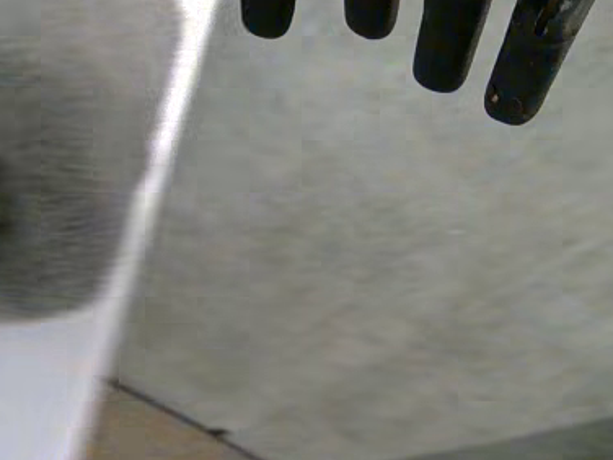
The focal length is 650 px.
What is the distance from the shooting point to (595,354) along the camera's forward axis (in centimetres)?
92.8

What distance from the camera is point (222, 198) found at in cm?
76.0

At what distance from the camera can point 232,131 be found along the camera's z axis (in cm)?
70.0

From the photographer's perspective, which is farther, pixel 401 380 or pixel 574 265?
pixel 401 380

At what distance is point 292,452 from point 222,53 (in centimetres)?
75.6

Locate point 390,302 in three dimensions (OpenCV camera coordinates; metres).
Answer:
(0.110, 0.098, 0.870)

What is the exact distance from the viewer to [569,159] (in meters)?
0.716

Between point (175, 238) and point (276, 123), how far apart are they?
0.214 metres

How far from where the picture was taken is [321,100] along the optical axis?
675 millimetres

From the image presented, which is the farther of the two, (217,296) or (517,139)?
(217,296)

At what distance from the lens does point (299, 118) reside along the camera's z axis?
27.08 inches

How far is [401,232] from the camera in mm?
789

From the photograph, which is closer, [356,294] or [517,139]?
[517,139]

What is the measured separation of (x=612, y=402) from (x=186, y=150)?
744 mm

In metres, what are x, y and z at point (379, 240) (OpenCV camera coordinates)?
(0.087, 0.014, 0.798)

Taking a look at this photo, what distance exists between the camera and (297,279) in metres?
0.847

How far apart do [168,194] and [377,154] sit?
0.811 feet
